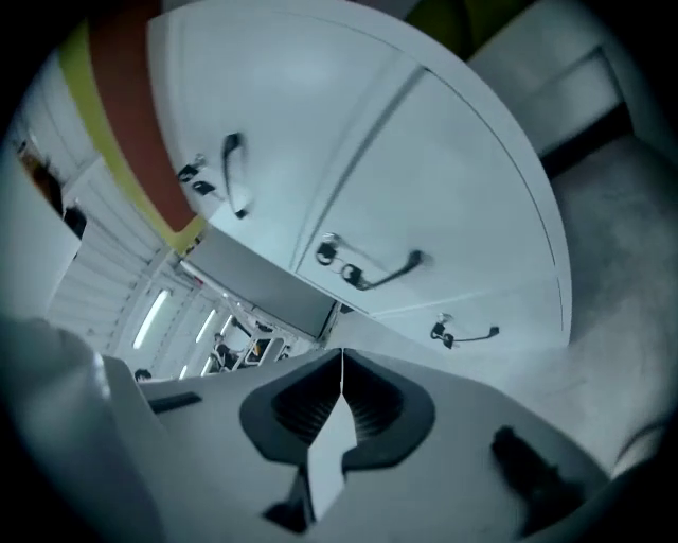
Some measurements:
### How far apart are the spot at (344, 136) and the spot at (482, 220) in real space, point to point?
Roughly 0.097 metres

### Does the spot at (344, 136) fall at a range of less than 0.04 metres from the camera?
No

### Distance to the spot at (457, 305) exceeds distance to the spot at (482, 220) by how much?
Roughly 0.086 metres

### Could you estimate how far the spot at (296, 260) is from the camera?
Roughly 0.236 metres

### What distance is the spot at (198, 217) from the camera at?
Roughly 0.271 metres

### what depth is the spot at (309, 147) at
Roughly 0.087 metres

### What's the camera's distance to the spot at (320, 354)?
Roughly 0.101 metres

